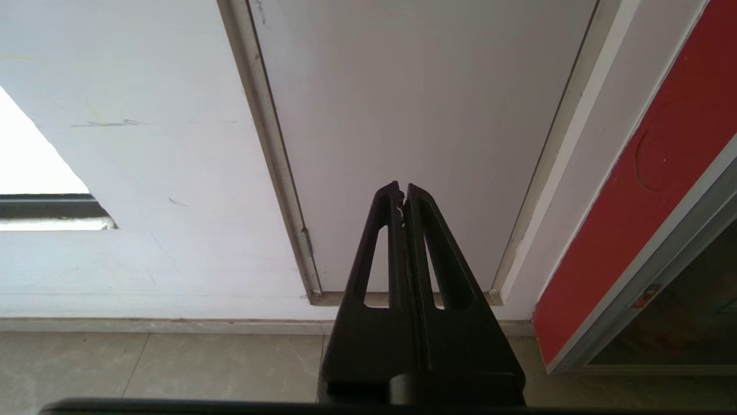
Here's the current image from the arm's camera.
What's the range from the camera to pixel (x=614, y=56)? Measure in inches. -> 21.7
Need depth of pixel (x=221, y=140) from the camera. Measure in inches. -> 27.0
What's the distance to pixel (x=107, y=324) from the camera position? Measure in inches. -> 48.8
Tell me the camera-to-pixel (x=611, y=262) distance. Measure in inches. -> 27.6
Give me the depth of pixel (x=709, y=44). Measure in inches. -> 19.4
